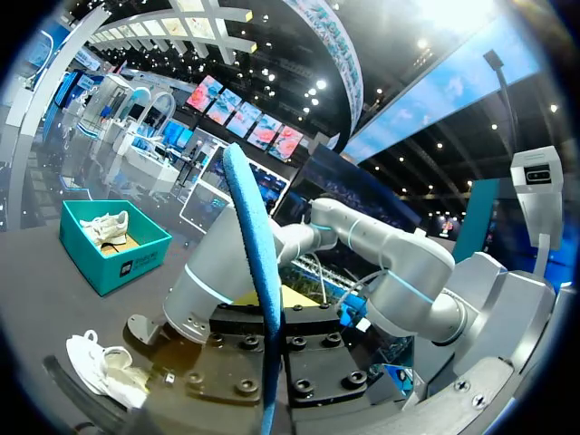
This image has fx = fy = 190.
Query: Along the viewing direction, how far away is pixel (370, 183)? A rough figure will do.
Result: 224 centimetres, roughly.
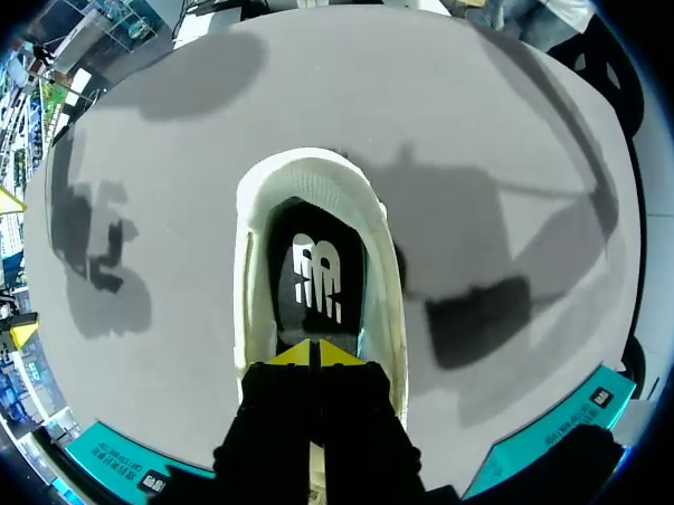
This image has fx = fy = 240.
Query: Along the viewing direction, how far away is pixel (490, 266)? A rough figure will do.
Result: 19 centimetres, roughly.
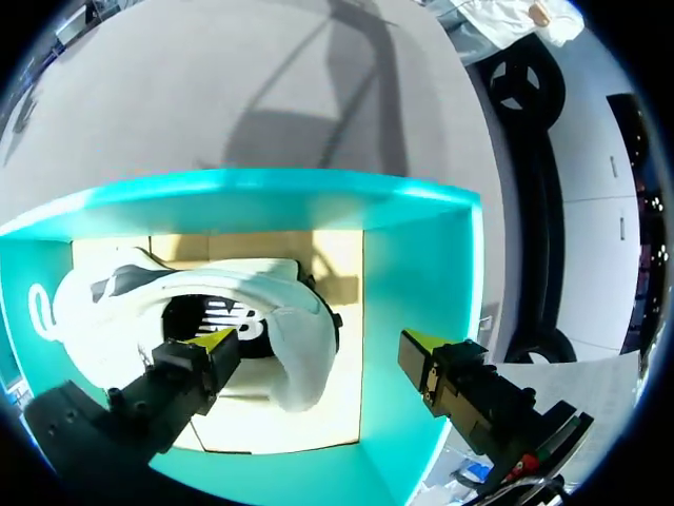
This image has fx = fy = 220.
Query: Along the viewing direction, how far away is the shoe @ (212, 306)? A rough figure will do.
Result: 14 centimetres, roughly.
